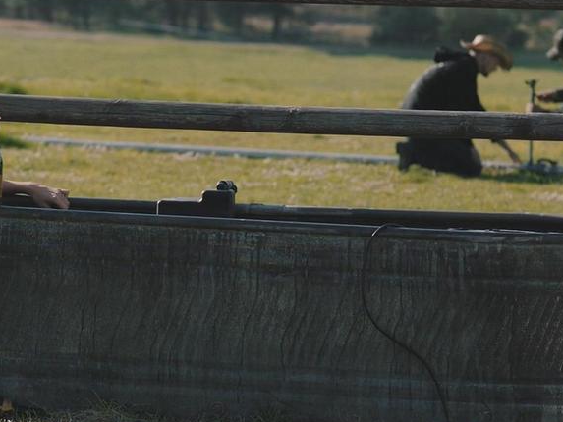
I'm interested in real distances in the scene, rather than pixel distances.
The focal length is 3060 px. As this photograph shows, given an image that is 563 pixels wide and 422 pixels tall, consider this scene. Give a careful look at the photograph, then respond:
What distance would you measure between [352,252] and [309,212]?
174 centimetres

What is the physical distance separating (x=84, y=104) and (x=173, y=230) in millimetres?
1864

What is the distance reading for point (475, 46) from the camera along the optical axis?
29739 millimetres

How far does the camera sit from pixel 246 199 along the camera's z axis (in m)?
24.8

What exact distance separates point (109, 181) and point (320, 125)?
50.4ft

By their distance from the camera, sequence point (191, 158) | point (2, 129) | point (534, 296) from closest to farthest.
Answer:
point (534, 296), point (191, 158), point (2, 129)

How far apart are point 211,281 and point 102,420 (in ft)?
1.98

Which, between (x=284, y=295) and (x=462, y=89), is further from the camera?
(x=462, y=89)

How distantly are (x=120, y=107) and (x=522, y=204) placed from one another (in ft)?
43.5

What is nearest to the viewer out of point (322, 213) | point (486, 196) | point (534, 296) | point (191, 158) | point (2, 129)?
point (534, 296)

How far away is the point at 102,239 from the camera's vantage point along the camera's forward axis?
34.1ft

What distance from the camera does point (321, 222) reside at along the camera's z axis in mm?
11864

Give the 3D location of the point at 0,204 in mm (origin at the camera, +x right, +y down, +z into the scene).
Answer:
(-1006, -23, 10925)

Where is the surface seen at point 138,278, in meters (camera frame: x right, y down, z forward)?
(-0.49, 0.23, 10.37)

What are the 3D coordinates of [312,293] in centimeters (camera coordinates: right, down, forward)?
(10, 28, 1017)

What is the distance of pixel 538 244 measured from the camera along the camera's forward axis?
9.97m

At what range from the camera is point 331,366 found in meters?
10.3

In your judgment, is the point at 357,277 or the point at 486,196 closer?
the point at 357,277

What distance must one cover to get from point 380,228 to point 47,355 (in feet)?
4.45

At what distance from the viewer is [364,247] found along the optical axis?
10.1m

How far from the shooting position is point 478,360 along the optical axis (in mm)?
10131

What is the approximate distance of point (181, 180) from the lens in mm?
27626

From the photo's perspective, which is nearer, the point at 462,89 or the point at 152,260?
the point at 152,260
